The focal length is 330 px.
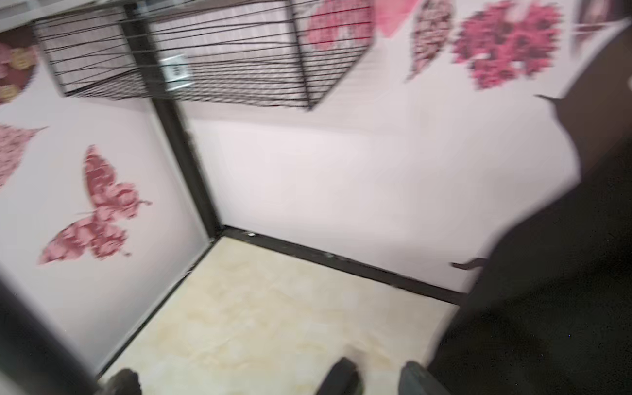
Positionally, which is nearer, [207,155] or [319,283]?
[319,283]

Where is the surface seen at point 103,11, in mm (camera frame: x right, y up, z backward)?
(-301, 245, -421)

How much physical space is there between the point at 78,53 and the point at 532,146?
57.0cm

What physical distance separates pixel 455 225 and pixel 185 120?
0.46 m

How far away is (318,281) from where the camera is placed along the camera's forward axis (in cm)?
53.7

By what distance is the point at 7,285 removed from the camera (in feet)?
0.33

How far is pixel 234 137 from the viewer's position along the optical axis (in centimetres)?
54.3

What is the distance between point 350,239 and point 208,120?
309 millimetres

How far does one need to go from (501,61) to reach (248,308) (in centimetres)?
44.0

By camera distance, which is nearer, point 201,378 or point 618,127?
point 618,127

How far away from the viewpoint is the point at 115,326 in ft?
1.72

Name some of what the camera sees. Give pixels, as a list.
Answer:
- wire basket (199, 46)

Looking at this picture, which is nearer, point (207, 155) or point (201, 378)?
point (201, 378)

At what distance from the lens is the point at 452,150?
1.398 ft

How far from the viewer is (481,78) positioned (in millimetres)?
373

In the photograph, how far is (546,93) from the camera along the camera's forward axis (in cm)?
36.0

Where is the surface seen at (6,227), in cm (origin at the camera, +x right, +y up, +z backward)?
(-40.0, -3.6, -36.6)

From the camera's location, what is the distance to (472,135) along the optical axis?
0.41 metres
